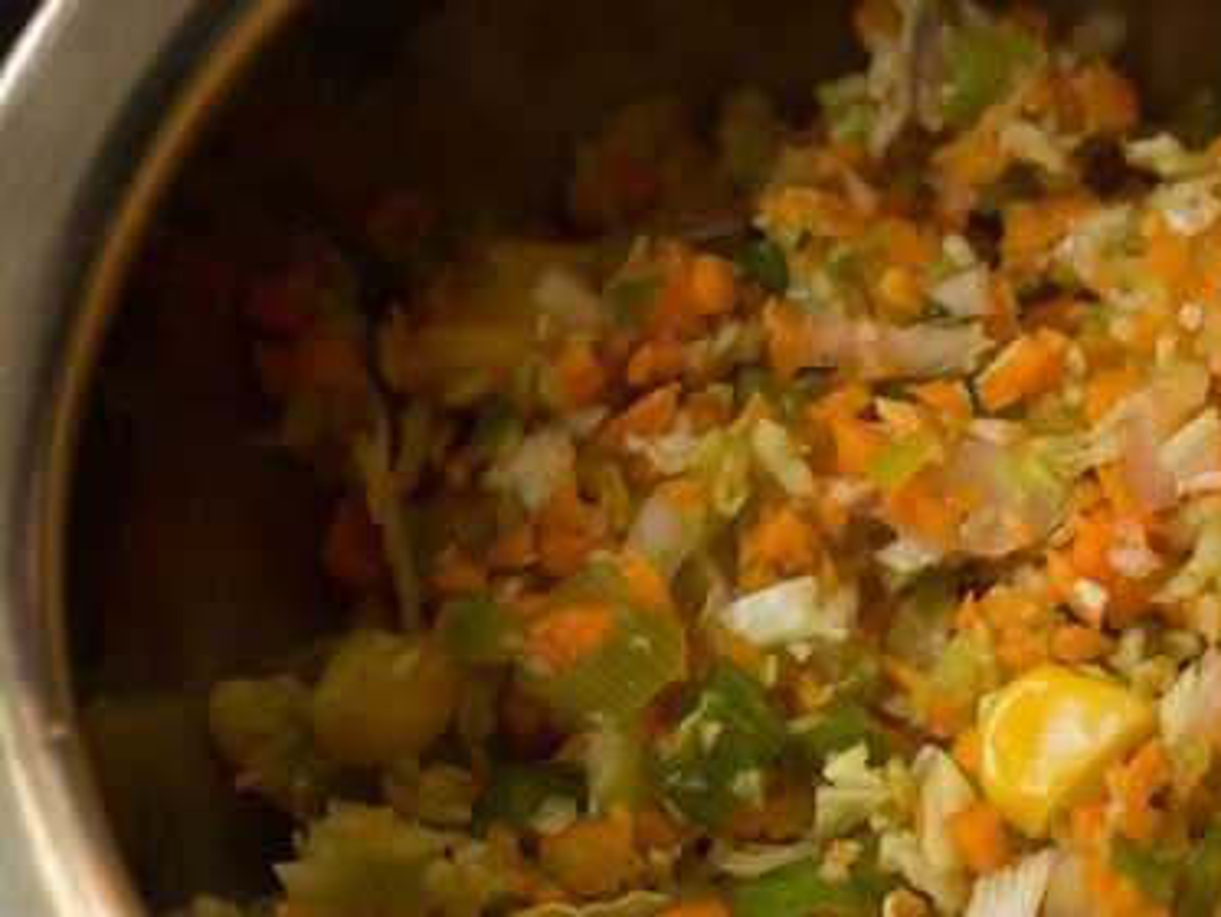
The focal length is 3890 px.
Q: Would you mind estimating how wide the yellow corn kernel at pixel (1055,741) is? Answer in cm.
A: 1.0 cm.
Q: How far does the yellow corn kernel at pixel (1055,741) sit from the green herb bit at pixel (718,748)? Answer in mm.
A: 20 mm.
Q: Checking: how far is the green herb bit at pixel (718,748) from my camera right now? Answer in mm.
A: 226 mm.
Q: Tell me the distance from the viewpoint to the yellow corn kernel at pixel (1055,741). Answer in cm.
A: 22.2 cm.
